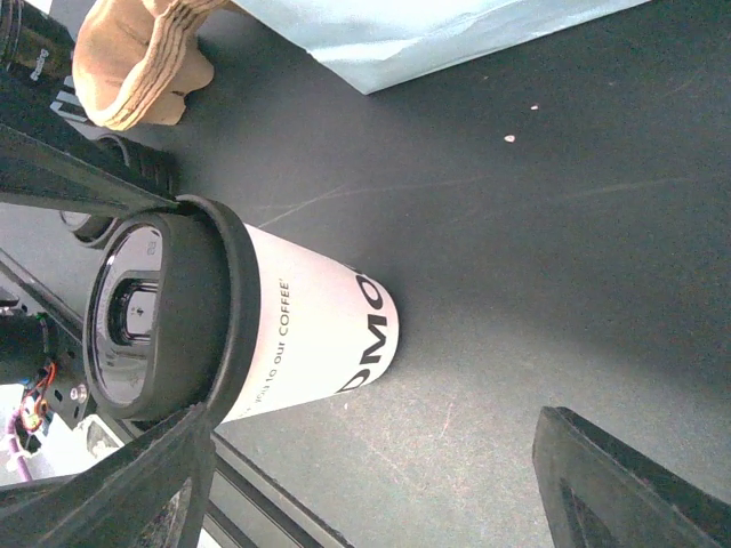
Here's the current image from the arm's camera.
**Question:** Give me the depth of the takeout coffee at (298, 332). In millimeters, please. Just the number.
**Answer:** 154

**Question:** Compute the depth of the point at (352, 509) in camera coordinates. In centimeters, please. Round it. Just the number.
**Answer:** 24

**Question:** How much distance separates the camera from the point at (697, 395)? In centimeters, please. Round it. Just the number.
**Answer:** 17

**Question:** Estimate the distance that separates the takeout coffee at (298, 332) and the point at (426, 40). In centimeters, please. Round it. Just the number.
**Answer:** 14

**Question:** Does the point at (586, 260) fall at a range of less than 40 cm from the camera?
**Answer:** yes

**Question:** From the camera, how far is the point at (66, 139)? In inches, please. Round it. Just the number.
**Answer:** 5

